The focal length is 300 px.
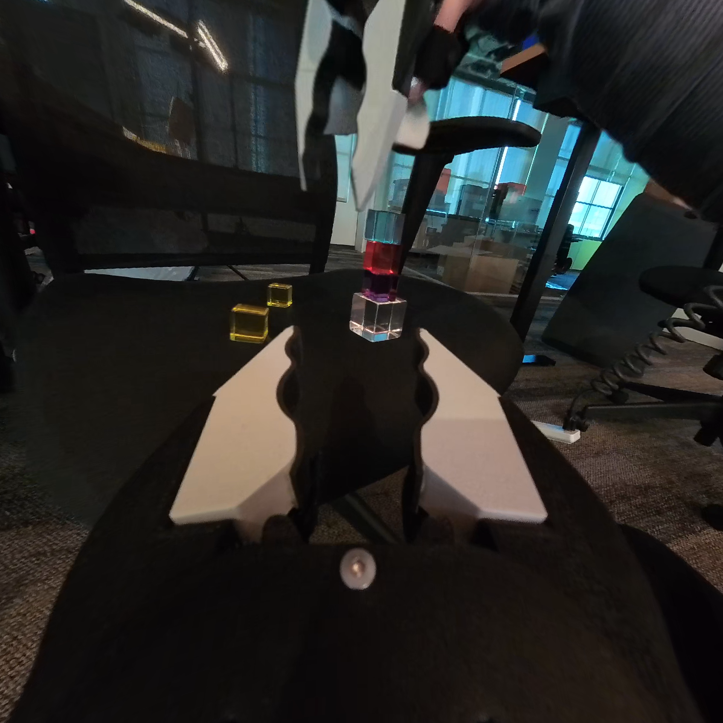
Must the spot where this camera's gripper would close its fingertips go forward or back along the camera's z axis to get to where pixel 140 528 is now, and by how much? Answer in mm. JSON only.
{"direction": "back", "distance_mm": 93}

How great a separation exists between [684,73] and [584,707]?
292mm

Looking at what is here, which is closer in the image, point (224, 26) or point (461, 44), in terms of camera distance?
point (461, 44)

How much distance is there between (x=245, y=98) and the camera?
1.595 feet

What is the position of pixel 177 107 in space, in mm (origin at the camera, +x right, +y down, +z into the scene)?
(-260, -357, 427)

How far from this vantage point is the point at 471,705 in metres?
0.038

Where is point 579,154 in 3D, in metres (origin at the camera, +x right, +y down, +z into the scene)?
(0.781, -0.744, 1.088)

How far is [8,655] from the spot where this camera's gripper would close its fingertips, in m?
0.647

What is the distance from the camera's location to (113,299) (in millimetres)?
280

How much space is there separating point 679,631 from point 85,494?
0.500 meters

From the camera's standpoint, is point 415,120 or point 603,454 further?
point 603,454

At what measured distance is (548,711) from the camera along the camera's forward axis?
1.47 inches

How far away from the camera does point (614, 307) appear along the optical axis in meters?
1.571

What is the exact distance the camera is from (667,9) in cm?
16.4

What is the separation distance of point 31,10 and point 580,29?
0.522 meters

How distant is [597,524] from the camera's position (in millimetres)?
60

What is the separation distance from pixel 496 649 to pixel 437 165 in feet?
2.045

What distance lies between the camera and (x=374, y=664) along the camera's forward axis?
1.60 inches

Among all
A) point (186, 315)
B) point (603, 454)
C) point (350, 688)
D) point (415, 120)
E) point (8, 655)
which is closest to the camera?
point (350, 688)

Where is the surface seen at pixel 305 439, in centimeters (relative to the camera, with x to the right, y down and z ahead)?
(-3.4, 4.7, 18.4)

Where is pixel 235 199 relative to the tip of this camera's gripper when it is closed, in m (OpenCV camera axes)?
(-0.218, -0.264, 0.370)

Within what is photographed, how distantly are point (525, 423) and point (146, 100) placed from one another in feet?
1.916

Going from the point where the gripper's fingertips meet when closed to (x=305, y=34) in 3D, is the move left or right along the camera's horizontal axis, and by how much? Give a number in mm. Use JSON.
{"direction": "left", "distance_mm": 35}

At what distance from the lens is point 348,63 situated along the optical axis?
200mm

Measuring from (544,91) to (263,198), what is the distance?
929mm

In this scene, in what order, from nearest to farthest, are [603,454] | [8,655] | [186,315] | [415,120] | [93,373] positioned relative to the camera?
[93,373] < [415,120] < [186,315] < [8,655] < [603,454]

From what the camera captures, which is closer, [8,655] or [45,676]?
[45,676]
